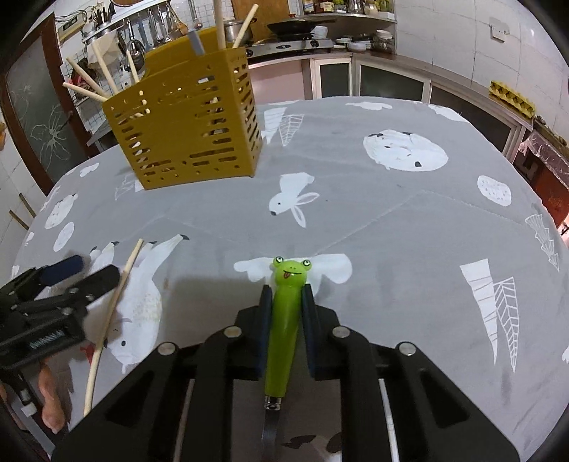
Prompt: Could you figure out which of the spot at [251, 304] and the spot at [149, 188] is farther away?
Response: spot at [149, 188]

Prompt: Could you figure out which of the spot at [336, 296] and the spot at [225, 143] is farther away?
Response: spot at [225, 143]

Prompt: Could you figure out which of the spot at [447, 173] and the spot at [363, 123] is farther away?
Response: spot at [363, 123]

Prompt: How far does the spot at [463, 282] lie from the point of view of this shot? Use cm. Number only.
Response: 11.7

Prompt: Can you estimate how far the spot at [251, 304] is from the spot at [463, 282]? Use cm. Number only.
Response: 15.2

